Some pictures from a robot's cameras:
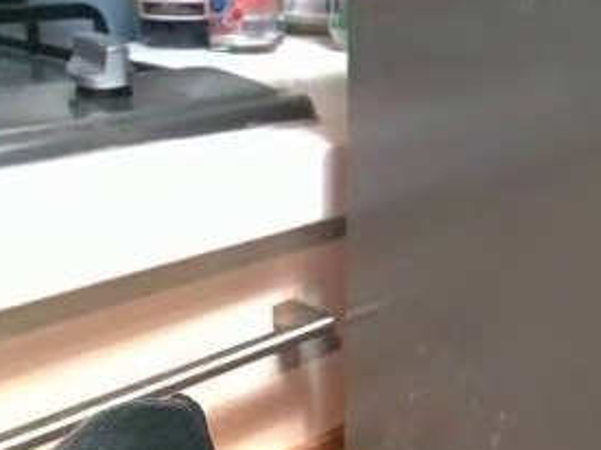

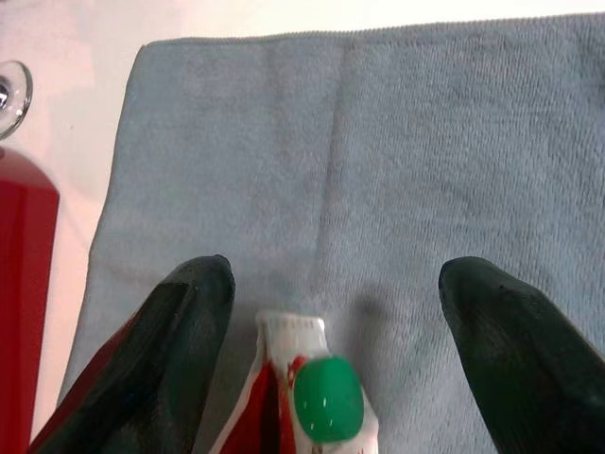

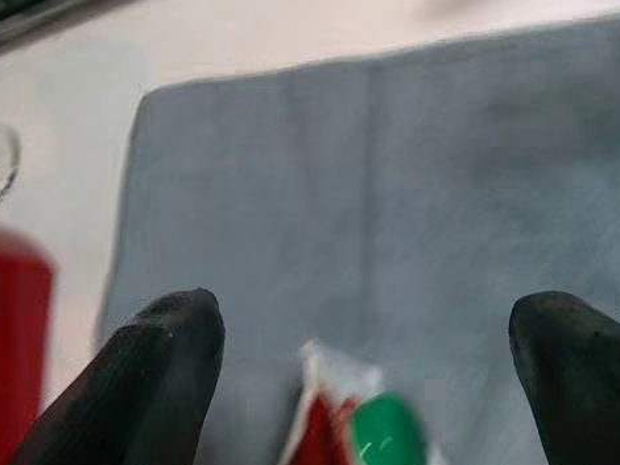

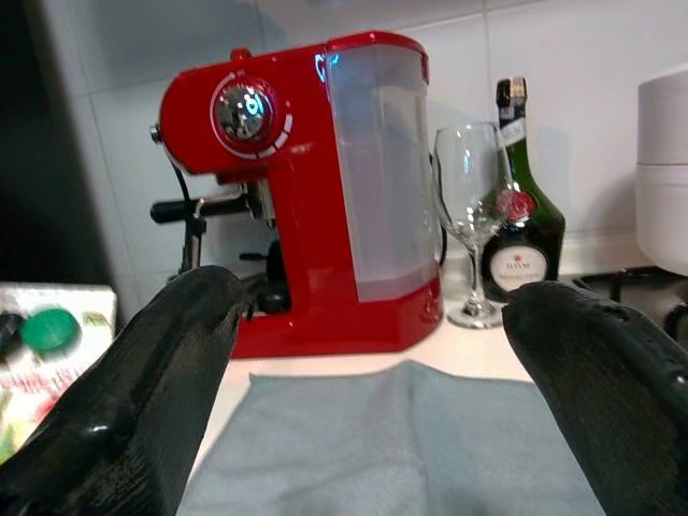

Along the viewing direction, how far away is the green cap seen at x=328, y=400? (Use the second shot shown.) Approx. 13.5 centimeters
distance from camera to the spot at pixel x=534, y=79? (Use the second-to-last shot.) Approx. 22.3 centimeters
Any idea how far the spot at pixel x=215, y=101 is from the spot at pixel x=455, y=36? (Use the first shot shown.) Approx. 15.5 centimeters
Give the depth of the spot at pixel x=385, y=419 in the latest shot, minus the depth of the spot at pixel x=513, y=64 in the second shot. 13.4 centimeters
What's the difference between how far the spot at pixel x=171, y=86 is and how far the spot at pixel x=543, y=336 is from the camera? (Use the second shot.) Approx. 17.3 centimeters
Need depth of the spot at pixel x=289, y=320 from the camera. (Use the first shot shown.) Approx. 44.2 centimeters
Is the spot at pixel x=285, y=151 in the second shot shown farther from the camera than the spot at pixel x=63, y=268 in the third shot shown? No
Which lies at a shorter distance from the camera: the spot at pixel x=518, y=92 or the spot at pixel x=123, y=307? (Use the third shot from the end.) The spot at pixel x=518, y=92
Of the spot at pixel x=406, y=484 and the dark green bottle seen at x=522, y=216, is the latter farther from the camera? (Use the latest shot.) Yes
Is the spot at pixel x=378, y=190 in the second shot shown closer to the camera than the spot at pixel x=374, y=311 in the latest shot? Yes
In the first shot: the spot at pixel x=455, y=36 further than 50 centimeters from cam No
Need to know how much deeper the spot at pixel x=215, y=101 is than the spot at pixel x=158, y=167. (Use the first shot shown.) Approx. 6.4 centimeters
